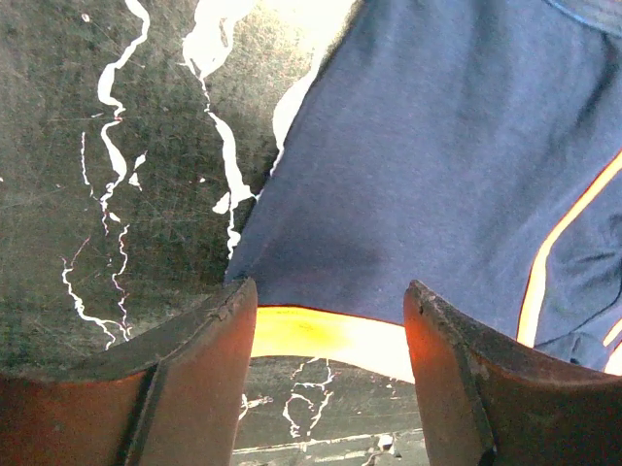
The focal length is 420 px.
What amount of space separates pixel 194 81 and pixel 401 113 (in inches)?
2.50

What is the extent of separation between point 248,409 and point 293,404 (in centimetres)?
2.2

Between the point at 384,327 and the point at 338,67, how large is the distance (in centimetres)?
11.4

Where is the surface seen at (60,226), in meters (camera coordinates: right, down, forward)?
(-0.074, -0.002, 0.127)

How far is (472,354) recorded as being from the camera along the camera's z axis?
0.079m

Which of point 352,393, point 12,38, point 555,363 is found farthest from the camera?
point 352,393

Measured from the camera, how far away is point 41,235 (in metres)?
0.127

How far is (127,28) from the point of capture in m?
0.105

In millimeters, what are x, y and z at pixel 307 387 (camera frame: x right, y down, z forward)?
(-1, 73, 198)

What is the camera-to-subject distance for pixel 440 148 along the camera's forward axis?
0.144 metres

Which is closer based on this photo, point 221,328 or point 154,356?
point 154,356

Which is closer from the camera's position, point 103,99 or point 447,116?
point 103,99

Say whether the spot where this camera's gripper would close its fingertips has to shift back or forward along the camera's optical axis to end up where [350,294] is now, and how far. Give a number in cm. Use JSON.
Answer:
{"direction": "forward", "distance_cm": 2.2}

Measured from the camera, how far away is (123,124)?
4.59 inches

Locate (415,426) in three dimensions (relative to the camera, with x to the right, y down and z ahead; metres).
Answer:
(0.062, 0.115, 0.244)

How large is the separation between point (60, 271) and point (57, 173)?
3.4 centimetres

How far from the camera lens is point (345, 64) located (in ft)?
0.399

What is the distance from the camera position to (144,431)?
0.065 meters

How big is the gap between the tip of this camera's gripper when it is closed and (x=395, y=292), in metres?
0.042

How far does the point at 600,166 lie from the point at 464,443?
140 millimetres

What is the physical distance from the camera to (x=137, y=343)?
0.089 meters

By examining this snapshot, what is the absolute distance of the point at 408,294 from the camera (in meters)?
0.137

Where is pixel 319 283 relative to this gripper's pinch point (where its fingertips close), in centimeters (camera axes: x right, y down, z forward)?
(-0.3, 0.1, 1.5)

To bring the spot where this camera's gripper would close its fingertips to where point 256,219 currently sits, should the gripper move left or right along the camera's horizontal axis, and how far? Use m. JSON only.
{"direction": "left", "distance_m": 0.024}

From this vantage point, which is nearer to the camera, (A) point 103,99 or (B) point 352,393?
(A) point 103,99

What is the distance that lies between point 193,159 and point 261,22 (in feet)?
0.140

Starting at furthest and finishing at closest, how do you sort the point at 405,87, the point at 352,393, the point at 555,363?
the point at 352,393, the point at 405,87, the point at 555,363
